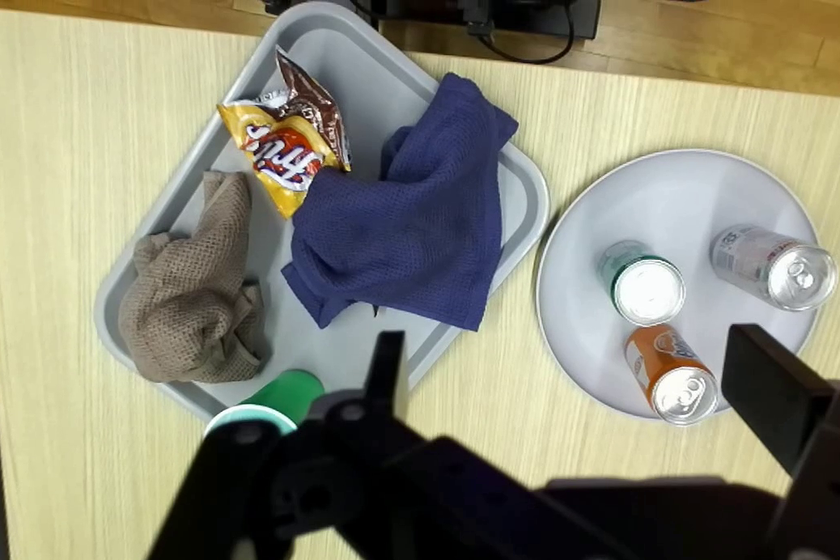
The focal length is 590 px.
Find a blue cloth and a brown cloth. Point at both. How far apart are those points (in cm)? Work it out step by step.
Blue cloth: at (410, 227), depth ≈ 50.6 cm
Brown cloth: at (192, 307), depth ≈ 52.5 cm
Gap across the image ≈ 20.7 cm
Depth gap = 52.5 - 50.6 = 1.9 cm
Straight-line distance = √(gap across the image² + depth gap²) = √(20.7² + 1.9²) = 20.8 cm
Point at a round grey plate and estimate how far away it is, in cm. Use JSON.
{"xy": [579, 324], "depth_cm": 58.2}
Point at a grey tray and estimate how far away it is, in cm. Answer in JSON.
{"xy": [320, 41], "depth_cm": 53.5}
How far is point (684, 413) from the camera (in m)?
0.49
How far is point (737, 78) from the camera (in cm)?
127.6
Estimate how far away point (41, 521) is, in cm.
67.2
